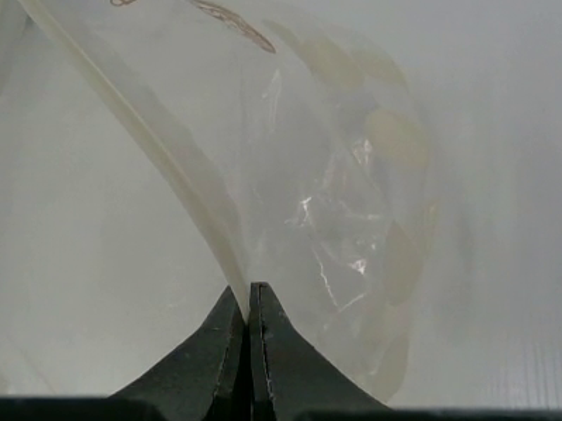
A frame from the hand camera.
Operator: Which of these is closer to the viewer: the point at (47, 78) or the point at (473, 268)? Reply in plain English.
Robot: Between the point at (47, 78) and the point at (473, 268), the one that comes first in depth is the point at (473, 268).
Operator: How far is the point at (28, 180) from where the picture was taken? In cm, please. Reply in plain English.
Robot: The point at (28, 180) appears at a camera distance of 42.1 centimetres.
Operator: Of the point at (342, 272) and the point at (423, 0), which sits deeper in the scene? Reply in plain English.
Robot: When the point at (342, 272) and the point at (423, 0) are compared by camera distance, the farther is the point at (423, 0).
